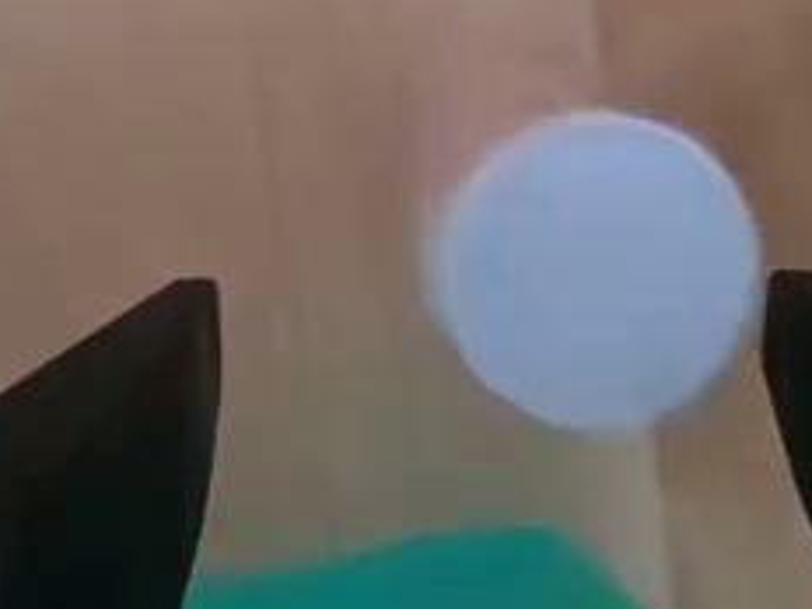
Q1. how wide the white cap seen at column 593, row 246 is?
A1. 2.7 cm.

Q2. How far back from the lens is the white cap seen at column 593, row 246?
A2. 9.3 cm.

